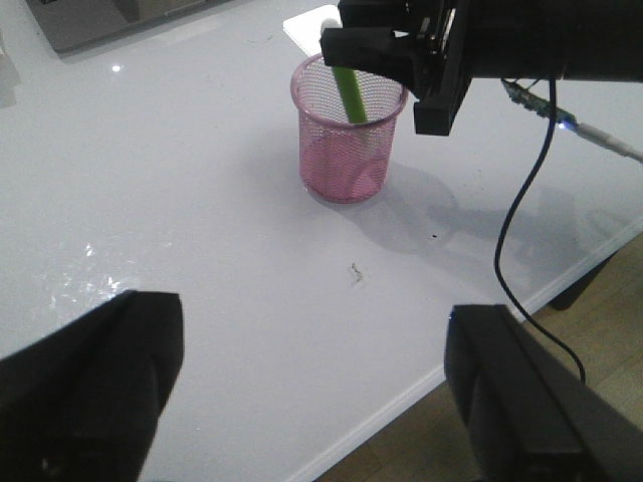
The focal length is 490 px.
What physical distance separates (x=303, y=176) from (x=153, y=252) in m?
0.142

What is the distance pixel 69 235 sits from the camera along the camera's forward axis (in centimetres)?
41.1

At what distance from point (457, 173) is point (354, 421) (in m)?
0.238

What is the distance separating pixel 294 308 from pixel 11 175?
0.944ft

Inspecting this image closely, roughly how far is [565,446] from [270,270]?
13.13 inches

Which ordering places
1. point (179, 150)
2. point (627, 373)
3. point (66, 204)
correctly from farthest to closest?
point (627, 373)
point (179, 150)
point (66, 204)

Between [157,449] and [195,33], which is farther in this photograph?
[195,33]

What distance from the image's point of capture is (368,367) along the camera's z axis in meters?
0.352

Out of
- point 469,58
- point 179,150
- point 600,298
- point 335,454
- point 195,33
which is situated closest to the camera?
point 469,58

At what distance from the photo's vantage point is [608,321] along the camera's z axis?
46.82 inches

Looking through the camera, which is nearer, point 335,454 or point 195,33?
point 335,454

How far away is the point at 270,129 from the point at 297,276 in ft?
0.537

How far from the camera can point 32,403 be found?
0.229 feet

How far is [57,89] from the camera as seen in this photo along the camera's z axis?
0.508 meters

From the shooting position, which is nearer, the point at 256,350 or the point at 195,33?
the point at 256,350

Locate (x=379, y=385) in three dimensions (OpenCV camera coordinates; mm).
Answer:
(40, 116, 345)

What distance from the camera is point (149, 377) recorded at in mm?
87

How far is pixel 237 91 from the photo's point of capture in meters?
0.509

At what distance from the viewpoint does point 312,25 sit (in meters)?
0.572

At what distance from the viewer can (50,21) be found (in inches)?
21.82

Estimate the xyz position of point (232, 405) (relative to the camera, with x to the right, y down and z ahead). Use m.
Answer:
(-0.061, 0.127, 0.337)

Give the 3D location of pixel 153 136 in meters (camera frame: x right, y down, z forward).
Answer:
(-0.162, -0.079, 0.474)

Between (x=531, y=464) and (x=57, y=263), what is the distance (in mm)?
405
